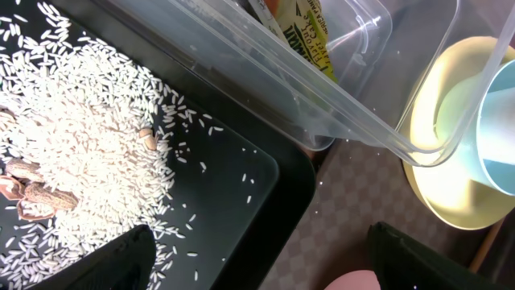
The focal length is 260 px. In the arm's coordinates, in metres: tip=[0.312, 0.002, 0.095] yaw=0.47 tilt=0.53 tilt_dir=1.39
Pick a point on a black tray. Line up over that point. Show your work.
Black tray: at (242, 230)
Going straight down, the gripper lands at: (211, 184)
Gap right in the image ≈ 0.025 m
Gap up in the image ≈ -0.037 m
Image right, in the arm's axes = (cos(yaw), sin(yaw)) = (cos(0.47), sin(0.47)) = (0.892, 0.453)
Image up, in the arm's axes = (-sin(yaw), cos(yaw)) = (-0.453, 0.892)
Move = gap right × image right + gap up × image up = 0.025 × (0.892, 0.453) + (-0.037) × (-0.453, 0.892) = (0.039, -0.022) m
Target = tip + move = (0.312, 0.002) + (0.039, -0.022) = (0.351, -0.020) m
Distance to move = √(0.039² + (-0.022)²) = 0.045 m
Lined up already (within 0.02 m)? 0.045 ≥ 0.02, so no
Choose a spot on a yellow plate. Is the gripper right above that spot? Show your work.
Yellow plate: at (467, 204)
Going straight down, the gripper lands at: (211, 184)
Gap right in the image ≈ 0.263 m
Gap up in the image ≈ -0.032 m
Image right, in the arm's axes = (cos(yaw), sin(yaw)) = (cos(0.47), sin(0.47)) = (0.892, 0.453)
Image up, in the arm's axes = (-sin(yaw), cos(yaw)) = (-0.453, 0.892)
Move = gap right × image right + gap up × image up = 0.263 × (0.892, 0.453) + (-0.032) × (-0.453, 0.892) = (0.249, 0.091) m
Target = tip + move = (0.312, 0.002) + (0.249, 0.091) = (0.561, 0.093) m
Distance to move = √(0.249² + 0.091²) = 0.265 m
Lined up (within 0.02 m)? 0.265 ≥ 0.02, so no
